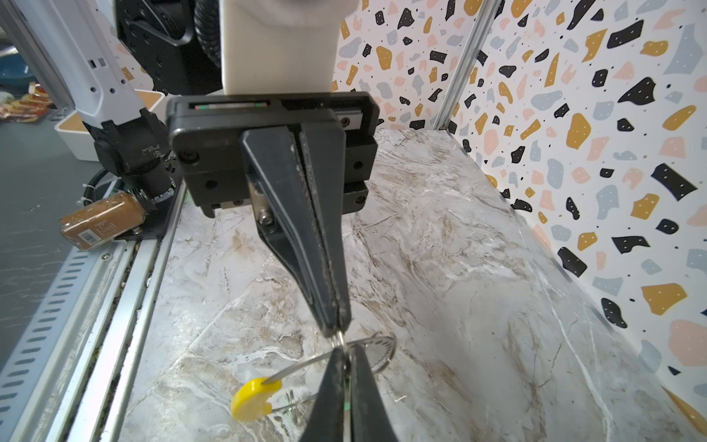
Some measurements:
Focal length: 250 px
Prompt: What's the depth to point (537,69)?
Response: Close to 553mm.

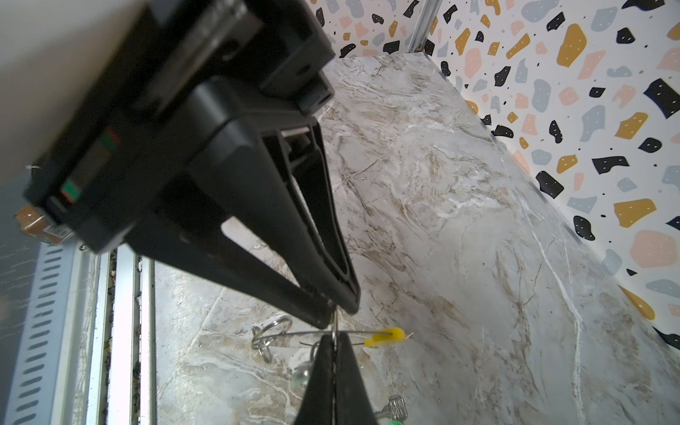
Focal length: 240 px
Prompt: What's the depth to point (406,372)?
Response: Close to 310mm.

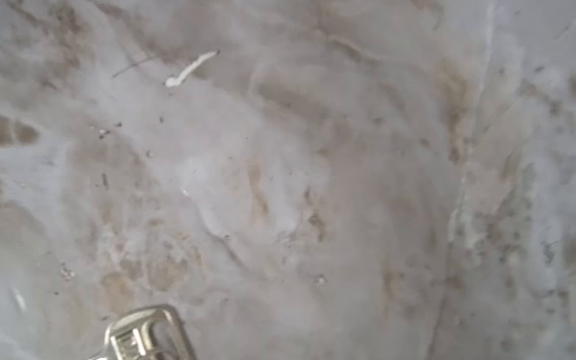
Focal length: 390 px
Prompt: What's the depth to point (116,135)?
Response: Close to 114mm.

